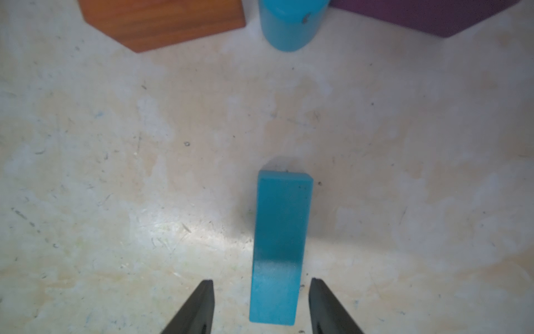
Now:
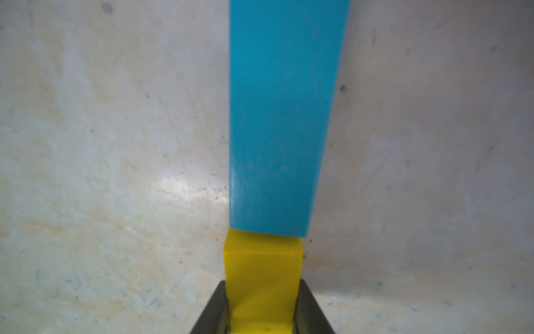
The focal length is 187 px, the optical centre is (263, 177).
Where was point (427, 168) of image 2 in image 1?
[372, 224]
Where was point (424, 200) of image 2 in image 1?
[374, 243]
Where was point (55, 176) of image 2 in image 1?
[127, 237]
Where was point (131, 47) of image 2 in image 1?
[197, 162]
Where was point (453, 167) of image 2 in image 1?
[386, 223]
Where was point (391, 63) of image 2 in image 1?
[343, 171]
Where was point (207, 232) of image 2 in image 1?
[235, 272]
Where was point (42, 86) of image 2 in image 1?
[135, 182]
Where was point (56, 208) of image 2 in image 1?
[121, 261]
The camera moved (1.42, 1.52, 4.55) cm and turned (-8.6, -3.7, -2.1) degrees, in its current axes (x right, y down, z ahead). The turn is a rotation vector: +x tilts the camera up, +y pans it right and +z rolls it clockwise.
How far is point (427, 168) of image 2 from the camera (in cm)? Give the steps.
In image 1: (372, 224)
Lens distortion: small
Without the rotation = (372, 224) rotated by (8.6, 3.7, 2.1) degrees = (384, 200)
Disparity in x = 384 − 427 = -43 px
Pixels from centre = 384 − 263 = 121 px
Depth = (focal length × move right − pixels from centre × move ahead) / disparity = (187 × 1.42 − 121 × 4.55) / (-43) = (265.54 − 550.55) / (-43) = -285.01 / (-43) = 6.6 cm
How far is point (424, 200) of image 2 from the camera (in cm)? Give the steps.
In image 1: (374, 243)
Lens distortion: small
Without the rotation = (374, 243) rotated by (8.6, 3.7, 2.1) degrees = (384, 219)
Disparity in x = 384 − 424 = -40 px
Pixels from centre = 384 − 263 = 121 px
Depth = (focal length × move right − pixels from centre × move ahead) / disparity = (187 × 1.42 − 121 × 4.55) / (-40) = (265.54 − 550.55) / (-40) = -285.01 / (-40) = 7.1 cm
